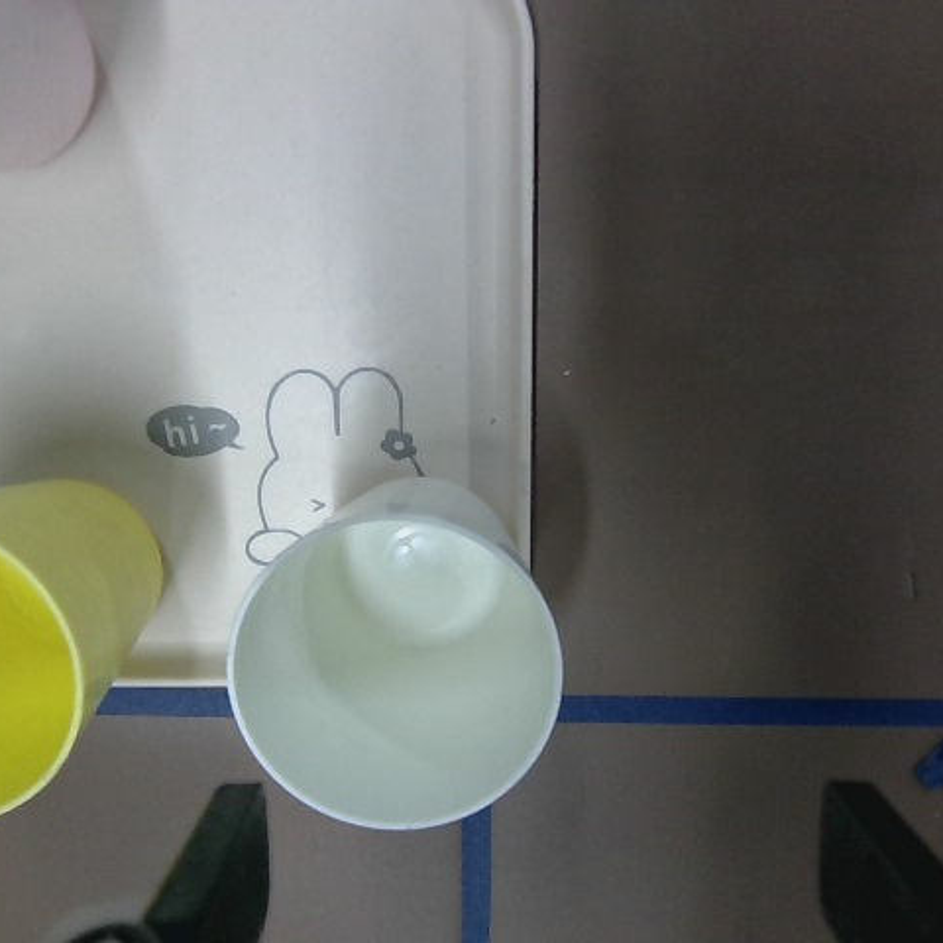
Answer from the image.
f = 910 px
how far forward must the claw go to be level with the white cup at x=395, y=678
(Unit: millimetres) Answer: 105 mm forward.
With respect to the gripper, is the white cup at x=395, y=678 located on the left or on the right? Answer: Hmm, left.
